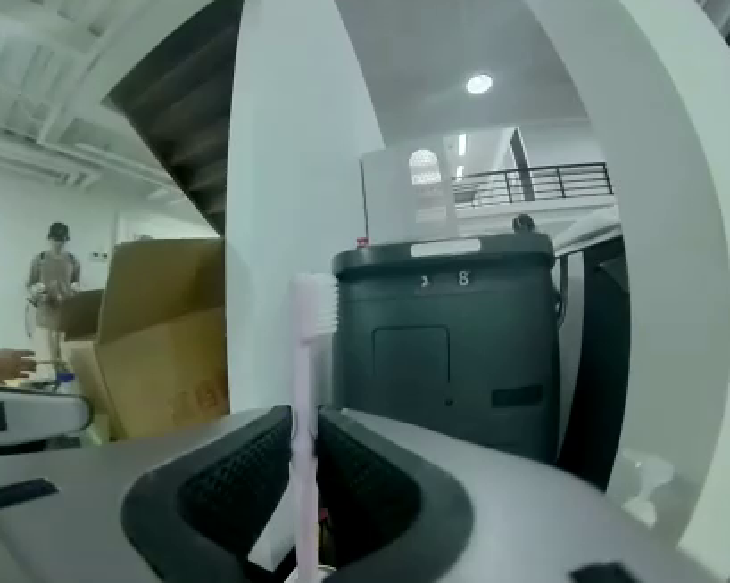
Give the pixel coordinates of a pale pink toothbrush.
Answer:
[307,414]

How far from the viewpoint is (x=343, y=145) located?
1.447 meters

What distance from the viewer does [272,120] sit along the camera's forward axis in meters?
0.708

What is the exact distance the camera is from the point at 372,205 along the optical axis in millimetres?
1734

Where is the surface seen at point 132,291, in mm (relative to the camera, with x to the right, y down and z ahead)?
(-476, 10, 429)

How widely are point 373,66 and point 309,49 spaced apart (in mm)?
4100

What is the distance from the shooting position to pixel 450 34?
11.294 feet

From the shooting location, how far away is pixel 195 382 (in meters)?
0.657

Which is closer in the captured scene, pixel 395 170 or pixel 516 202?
pixel 395 170

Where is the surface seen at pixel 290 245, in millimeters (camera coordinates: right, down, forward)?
(-228, -142, 789)

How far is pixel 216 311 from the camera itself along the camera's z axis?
0.781 m

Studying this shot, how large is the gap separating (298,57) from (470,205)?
18.250 feet

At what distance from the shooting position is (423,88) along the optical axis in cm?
458.5

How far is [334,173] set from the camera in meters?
1.242

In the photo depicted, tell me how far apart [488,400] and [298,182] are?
843mm

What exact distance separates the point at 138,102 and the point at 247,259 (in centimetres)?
191.4

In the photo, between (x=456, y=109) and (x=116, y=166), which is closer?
(x=116, y=166)

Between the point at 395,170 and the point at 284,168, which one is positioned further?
the point at 395,170
